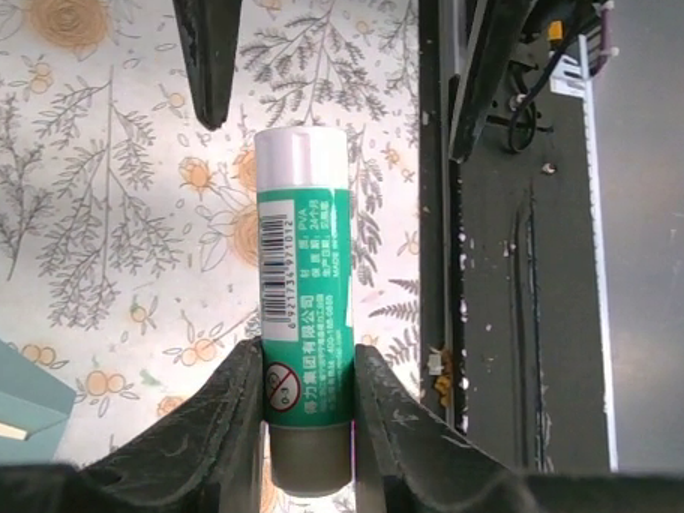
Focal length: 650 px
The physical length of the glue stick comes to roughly 7.4 cm.
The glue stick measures 1.8 cm across.
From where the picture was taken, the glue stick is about 12.7 cm away.
